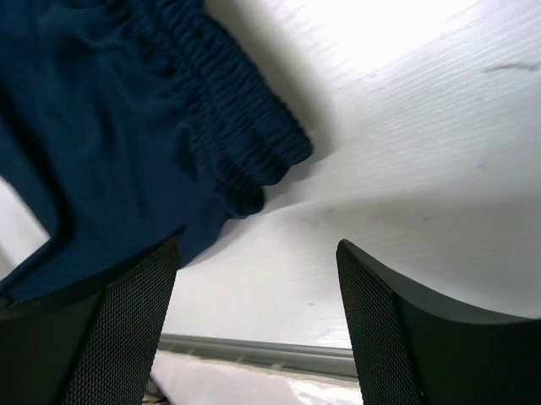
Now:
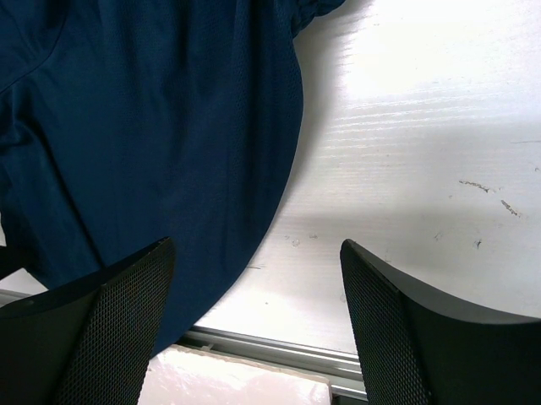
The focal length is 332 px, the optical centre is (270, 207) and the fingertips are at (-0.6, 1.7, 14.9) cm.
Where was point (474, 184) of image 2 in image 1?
[508, 66]
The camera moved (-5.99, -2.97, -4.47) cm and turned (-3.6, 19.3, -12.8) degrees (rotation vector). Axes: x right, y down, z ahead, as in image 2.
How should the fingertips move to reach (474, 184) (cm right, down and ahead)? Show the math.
Same point in image 1: (508, 66)
Lens distortion: small
With the camera's turn undone = (508, 66) rotated by (3.6, -19.3, 12.8) degrees = (393, 104)
Shift in x = 393 − 474 = -81 px
Pixels from centre = 393 − 270 = 123 px
Depth = (focal length × move right − pixels from centre × move ahead) ÷ shift = (332 × (-5.99) − 123 × (-4.47)) ÷ (-81) = (-1988.68 − (-549.81)) ÷ (-81) = -1438.87 ÷ (-81) = 17.8 cm
Right of the camera ≈ 11.1 cm
Down from the camera ≈ -1.3 cm
From the fingertips = (right, down, depth) − fingertips = (11.1, -1.3, 17.8) − (-0.6, 1.7, 14.9) = (11.7, -3.0, 2.9) cm
Would the fingertips close on that exact spot? no
